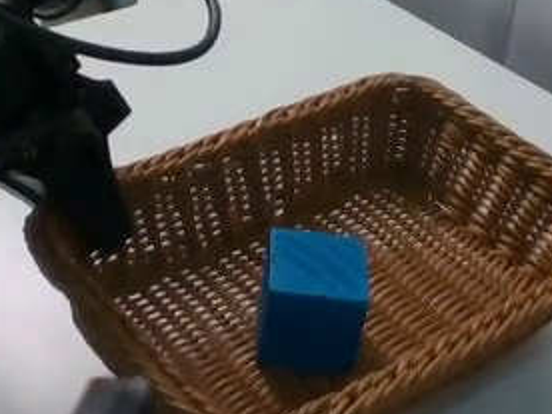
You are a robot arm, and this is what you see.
In this image, the depth of the blue cube at [315, 301] is roughly 62.2 cm.
From the camera's viewpoint, the farther of the spot at pixel [443, 199] and the spot at pixel [153, 81] is the spot at pixel [153, 81].
The spot at pixel [101, 317] lies at roughly 60.6 cm from the camera.
The real-world distance between the blue cube at [315, 301] and the spot at pixel [145, 199] is approximately 12.3 cm.
The camera is separated from the spot at pixel [145, 199] by 68.4 cm.
The distance separating the spot at pixel [101, 317] and the spot at pixel [443, 199] is roughly 27.3 cm.
